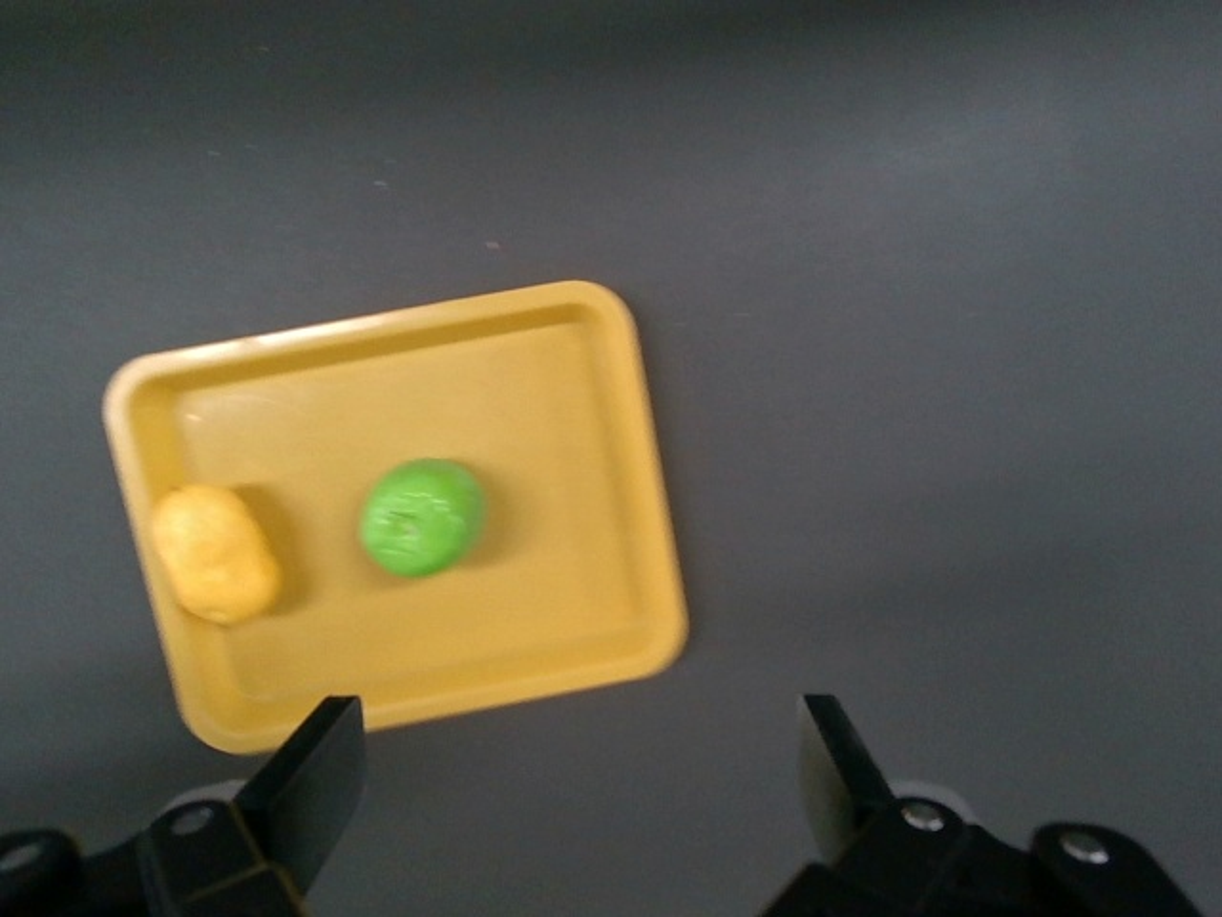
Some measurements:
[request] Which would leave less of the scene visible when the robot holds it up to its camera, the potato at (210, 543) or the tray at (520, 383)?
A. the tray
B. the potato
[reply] A. the tray
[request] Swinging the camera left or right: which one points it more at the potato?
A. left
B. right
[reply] A. left
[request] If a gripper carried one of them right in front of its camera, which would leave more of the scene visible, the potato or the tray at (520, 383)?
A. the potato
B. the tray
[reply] A. the potato
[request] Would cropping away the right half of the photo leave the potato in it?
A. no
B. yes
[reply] B. yes
